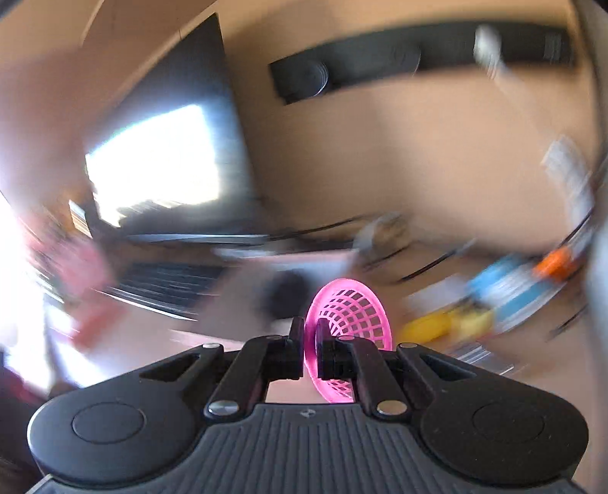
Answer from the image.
- camera-to-point (x=495, y=70) distance: 26.9 centimeters
- closest between point (x=197, y=63) and point (x=232, y=71): point (x=197, y=63)
- point (x=232, y=224) depth value: 51.9 centimeters
